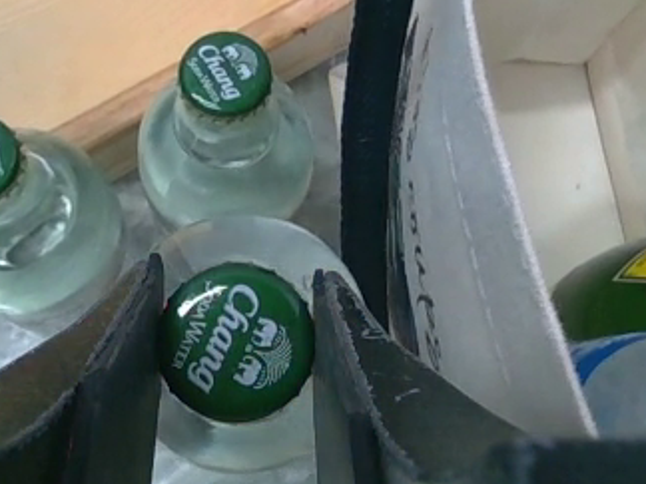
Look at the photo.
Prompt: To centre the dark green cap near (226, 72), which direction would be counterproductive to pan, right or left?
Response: Right.

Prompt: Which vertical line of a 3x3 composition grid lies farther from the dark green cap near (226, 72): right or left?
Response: Right.

